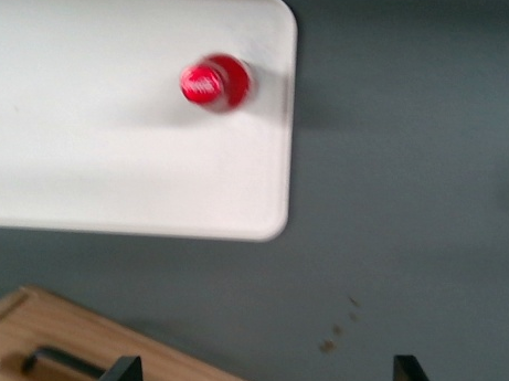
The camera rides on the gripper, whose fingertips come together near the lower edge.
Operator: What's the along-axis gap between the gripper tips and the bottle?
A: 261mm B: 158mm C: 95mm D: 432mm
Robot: B
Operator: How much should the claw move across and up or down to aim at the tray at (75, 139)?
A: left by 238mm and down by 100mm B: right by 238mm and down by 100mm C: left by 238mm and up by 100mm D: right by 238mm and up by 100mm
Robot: C
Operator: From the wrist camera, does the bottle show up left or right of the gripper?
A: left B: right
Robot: A
